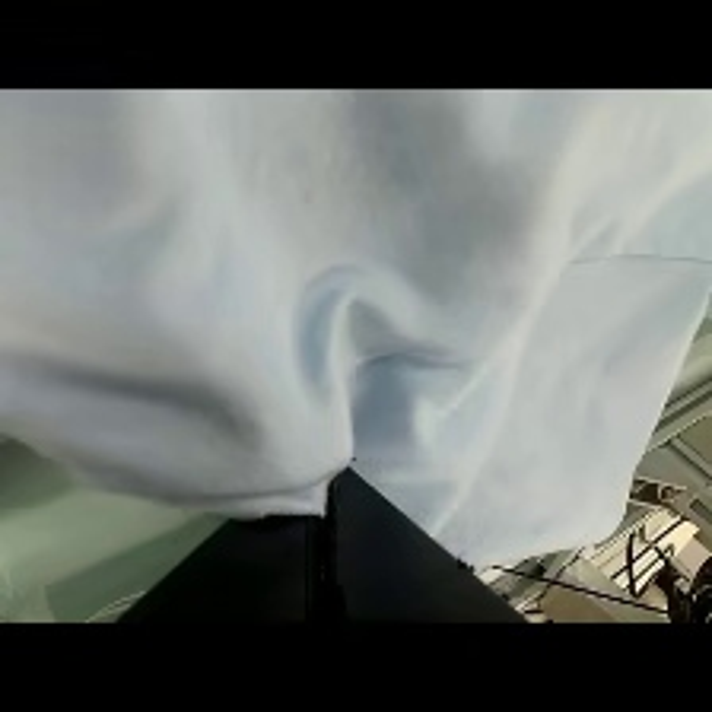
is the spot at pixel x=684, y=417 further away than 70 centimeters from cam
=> Nope
